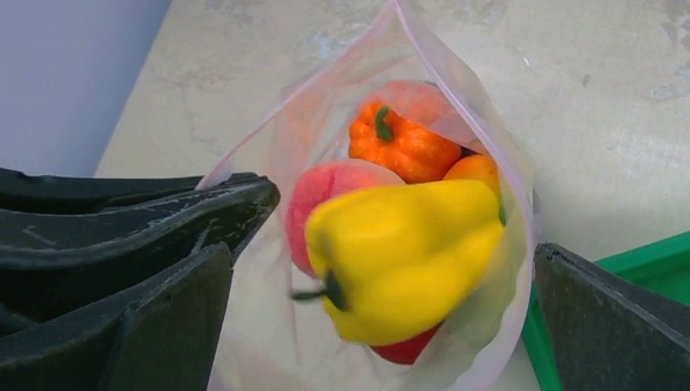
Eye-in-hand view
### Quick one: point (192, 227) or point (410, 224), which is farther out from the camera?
point (410, 224)

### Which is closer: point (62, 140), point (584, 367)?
point (584, 367)

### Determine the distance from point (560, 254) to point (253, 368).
39.0 centimetres

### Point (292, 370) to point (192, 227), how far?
32.3 centimetres

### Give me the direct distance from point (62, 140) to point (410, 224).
50.9 centimetres

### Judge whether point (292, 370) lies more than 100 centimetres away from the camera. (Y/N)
N

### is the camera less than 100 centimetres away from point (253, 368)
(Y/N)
Y

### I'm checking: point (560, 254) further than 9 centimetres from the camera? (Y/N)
Y

